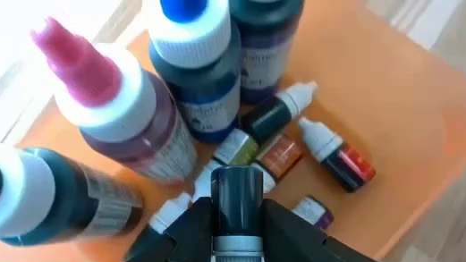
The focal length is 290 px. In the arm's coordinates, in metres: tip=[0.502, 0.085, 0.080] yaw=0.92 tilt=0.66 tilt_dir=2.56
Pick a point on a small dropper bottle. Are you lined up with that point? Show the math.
Small dropper bottle: pixel (236, 215)
Spot straight below the gripper: (241, 214)
Error right in the picture ≈ -0.002 m
Error up in the picture ≈ -0.003 m
Picture right, in the arm's axes = (cos(yaw), sin(yaw)) = (cos(0.92), sin(0.92)) = (0.606, 0.796)
Picture up, in the arm's axes = (-sin(yaw), cos(yaw)) = (-0.796, 0.606)
Move = error right · picture right + error up · picture up = -0.002 · (0.606, 0.796) + (-0.003) · (-0.796, 0.606) = (0.001, -0.003) m
Target = tip + move = (0.502, 0.085) + (0.001, -0.003) = (0.503, 0.082) m
Distance to move = √(0.001² + (-0.003)²) = 0.003 m
Lined up (within 0.02 m)? 0.003 < 0.02, so yes
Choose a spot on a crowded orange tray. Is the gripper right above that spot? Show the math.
Crowded orange tray: pixel (427, 134)
Spot straight below the gripper: (241, 214)
Error right in the picture ≈ 0.113 m
Error up in the picture ≈ 0.053 m
Picture right, in the arm's axes = (cos(yaw), sin(yaw)) = (cos(0.92), sin(0.92)) = (0.606, 0.796)
Picture up, in the arm's axes = (-sin(yaw), cos(yaw)) = (-0.796, 0.606)
Move = error right · picture right + error up · picture up = 0.113 · (0.606, 0.796) + 0.053 · (-0.796, 0.606) = (0.026, 0.122) m
Target = tip + move = (0.502, 0.085) + (0.026, 0.122) = (0.528, 0.207) m
Distance to move = √(0.026² + 0.122²) = 0.125 m
Lined up (within 0.02 m)? 0.125 ≥ 0.02, so no
